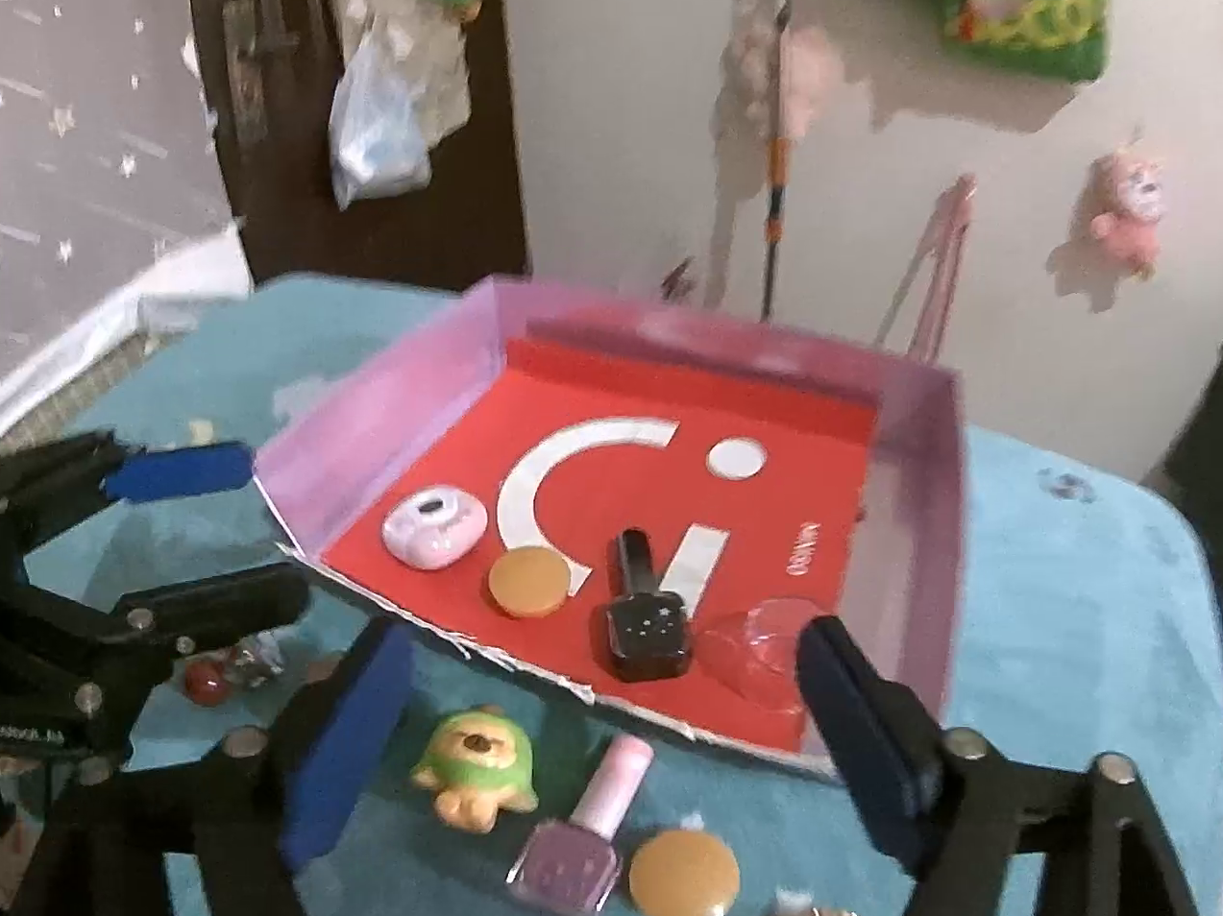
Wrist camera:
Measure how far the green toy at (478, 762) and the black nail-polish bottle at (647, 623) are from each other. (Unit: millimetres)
around 91mm
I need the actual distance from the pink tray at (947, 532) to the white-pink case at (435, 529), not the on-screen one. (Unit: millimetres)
around 238mm
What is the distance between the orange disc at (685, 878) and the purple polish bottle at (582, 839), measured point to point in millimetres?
around 39mm
